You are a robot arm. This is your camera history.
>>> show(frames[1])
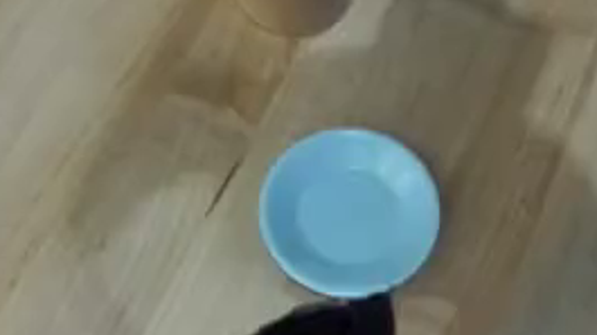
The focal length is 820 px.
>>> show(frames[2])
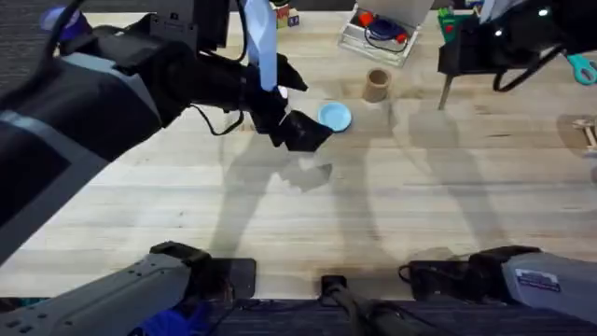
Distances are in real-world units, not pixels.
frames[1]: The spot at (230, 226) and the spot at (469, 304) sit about 11.2 centimetres from each other.
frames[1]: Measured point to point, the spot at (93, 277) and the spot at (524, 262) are 18.9 centimetres apart.
